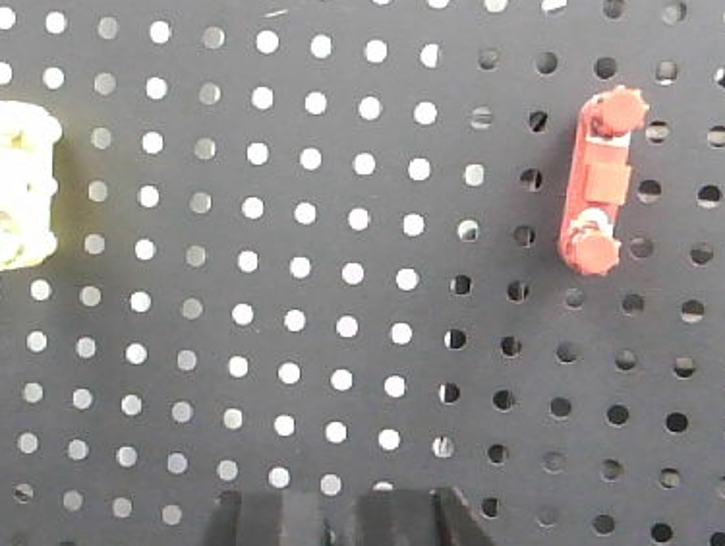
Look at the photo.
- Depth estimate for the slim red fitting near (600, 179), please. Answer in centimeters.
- Estimated at 25.7cm.
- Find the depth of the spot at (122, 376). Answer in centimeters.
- The camera is 29.4cm from the spot at (122, 376).
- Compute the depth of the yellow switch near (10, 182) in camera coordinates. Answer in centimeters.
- It's 27.2cm away.
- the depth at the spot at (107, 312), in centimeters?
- I'd say 29.4cm.
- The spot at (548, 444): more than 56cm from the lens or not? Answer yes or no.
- No
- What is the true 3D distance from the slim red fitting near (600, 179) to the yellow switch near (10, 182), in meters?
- It's about 0.164m.
